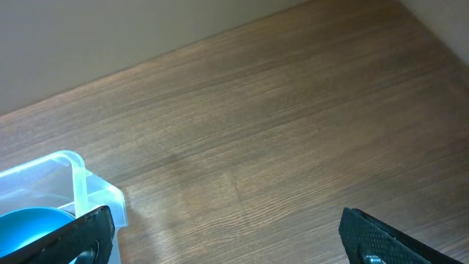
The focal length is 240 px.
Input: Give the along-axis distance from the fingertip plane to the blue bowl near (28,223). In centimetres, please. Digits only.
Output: 17.4
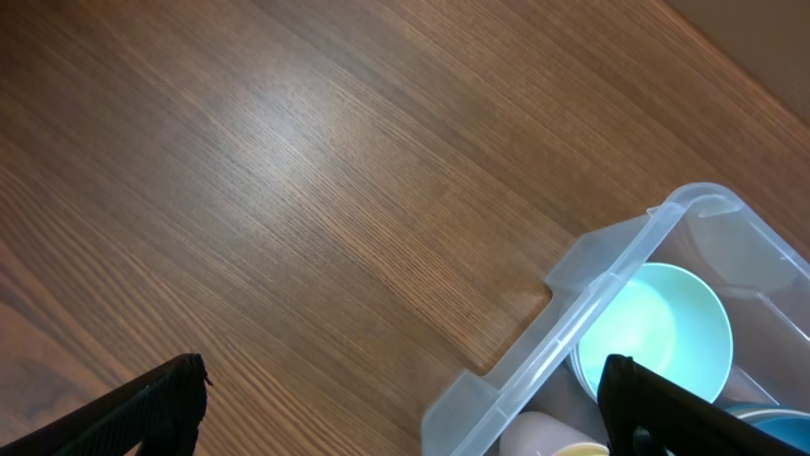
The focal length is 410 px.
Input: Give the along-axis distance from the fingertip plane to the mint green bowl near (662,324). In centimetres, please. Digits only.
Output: 20.3
